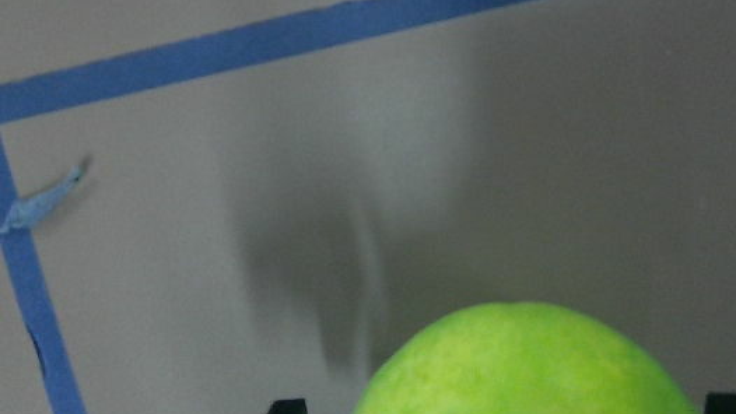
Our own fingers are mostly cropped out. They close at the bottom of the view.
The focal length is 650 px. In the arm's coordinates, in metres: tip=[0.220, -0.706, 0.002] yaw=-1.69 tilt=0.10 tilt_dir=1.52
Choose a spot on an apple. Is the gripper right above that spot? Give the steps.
Apple: pixel (514, 406)
Spot straight below the gripper: (501, 411)
Error right in the picture ≈ 0.003 m
Error up in the picture ≈ 0.017 m
Picture right, in the arm's axes = (cos(yaw), sin(yaw)) = (cos(-1.69), sin(-1.69)) = (-0.119, -0.993)
Picture up, in the arm's axes = (-sin(yaw), cos(yaw)) = (0.993, -0.119)
Move = error right * picture right + error up * picture up = 0.003 * (-0.119, -0.993) + 0.017 * (0.993, -0.119) = (0.017, -0.005) m
Target = tip + move = (0.220, -0.706) + (0.017, -0.005) = (0.237, -0.711) m
Length of the move = sqrt(0.017^2 + (-0.005)^2) = 0.018 m
Lined up (within 0.02 m)? 0.018 < 0.02, so yes
